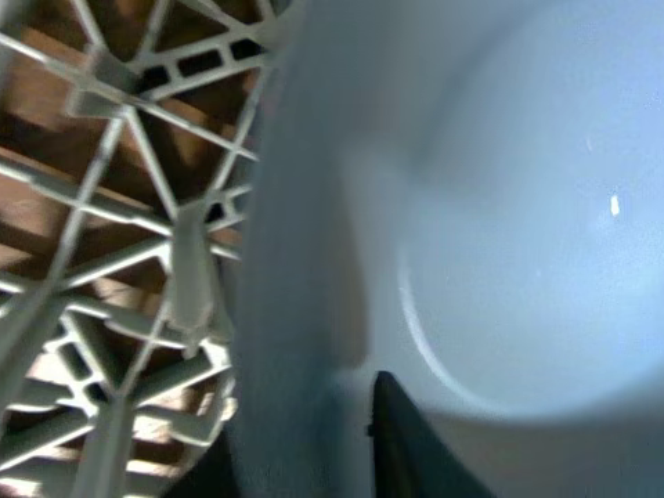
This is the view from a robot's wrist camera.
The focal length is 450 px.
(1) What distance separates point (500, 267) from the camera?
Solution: I'd say 14.2 cm.
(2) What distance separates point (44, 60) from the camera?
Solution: I'd say 14.2 cm.
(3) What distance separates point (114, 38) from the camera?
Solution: I'd say 14.5 cm.
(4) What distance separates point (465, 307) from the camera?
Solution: I'd say 14.0 cm.
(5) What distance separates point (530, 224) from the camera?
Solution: I'd say 14.2 cm.
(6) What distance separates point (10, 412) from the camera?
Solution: I'd say 16.9 cm.
